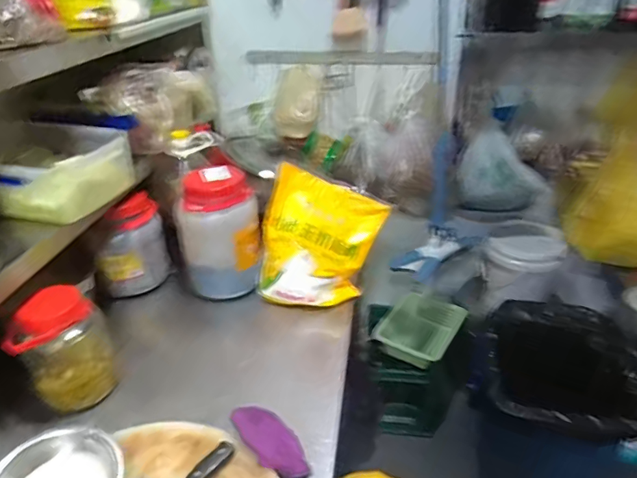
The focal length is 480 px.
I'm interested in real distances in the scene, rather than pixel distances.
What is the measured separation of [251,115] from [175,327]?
2.366 feet

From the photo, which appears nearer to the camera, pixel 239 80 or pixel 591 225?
pixel 591 225

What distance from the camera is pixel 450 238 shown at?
147.6 centimetres

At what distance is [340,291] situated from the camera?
1.061m

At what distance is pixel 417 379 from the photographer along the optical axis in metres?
1.496

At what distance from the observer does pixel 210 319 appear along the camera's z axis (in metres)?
1.106

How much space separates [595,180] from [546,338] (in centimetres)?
44.1

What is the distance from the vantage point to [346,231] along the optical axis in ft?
3.495

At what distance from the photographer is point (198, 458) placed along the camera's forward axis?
709mm

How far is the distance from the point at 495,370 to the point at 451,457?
38.1 centimetres

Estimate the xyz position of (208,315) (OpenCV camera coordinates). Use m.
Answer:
(-0.255, 0.179, 1.105)

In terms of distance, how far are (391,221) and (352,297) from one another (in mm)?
536

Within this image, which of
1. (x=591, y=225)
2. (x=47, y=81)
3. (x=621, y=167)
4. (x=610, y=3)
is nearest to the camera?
(x=47, y=81)

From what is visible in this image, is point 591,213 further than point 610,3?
Yes

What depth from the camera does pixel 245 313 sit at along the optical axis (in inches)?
43.99

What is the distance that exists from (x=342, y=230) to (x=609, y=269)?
925mm

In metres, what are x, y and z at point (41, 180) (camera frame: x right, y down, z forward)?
(-0.444, -0.093, 0.763)

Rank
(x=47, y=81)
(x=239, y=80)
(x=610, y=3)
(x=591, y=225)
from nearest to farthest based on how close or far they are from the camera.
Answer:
(x=47, y=81) < (x=610, y=3) < (x=591, y=225) < (x=239, y=80)

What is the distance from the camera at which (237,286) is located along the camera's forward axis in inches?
43.47

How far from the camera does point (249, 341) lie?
1.118 meters

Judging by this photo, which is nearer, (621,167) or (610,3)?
(610,3)

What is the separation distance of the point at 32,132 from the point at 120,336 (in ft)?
1.485

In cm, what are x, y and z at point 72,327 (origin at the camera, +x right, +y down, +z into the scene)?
(-41.1, 14.7, 79.4)
